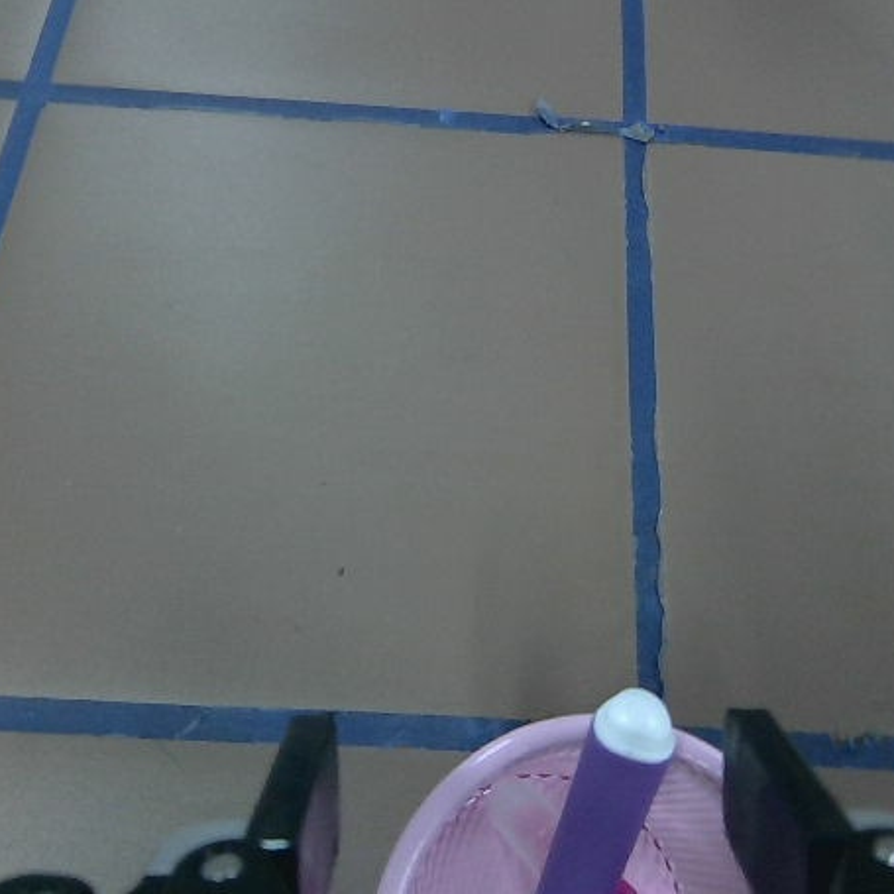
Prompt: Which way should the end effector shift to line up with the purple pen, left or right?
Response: right

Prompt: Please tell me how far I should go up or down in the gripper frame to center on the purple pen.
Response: up: 1 millimetre

